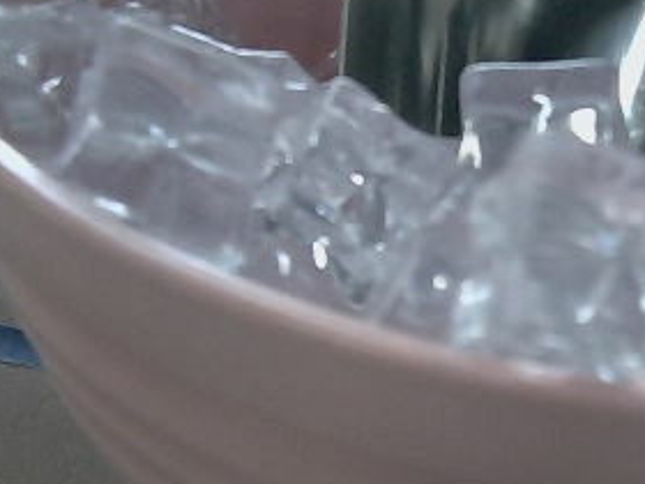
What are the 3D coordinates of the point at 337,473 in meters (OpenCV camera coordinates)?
(0.001, 0.023, 0.109)

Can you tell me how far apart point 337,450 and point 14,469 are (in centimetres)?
14.2

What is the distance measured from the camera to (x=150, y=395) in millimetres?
119

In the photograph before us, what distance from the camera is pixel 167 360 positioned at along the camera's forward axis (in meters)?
0.113

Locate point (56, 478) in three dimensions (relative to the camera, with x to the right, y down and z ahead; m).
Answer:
(-0.054, 0.049, 0.229)

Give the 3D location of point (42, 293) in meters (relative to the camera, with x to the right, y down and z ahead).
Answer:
(-0.031, 0.006, 0.127)

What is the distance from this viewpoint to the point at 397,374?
0.096 meters

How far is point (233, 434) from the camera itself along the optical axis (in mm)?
114

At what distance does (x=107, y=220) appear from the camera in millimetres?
110

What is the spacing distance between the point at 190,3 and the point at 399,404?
0.441 ft

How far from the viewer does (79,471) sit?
23.0 centimetres

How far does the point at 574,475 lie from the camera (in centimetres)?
9.8

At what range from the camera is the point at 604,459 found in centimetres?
9.6

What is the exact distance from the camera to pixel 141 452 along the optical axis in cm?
13.1
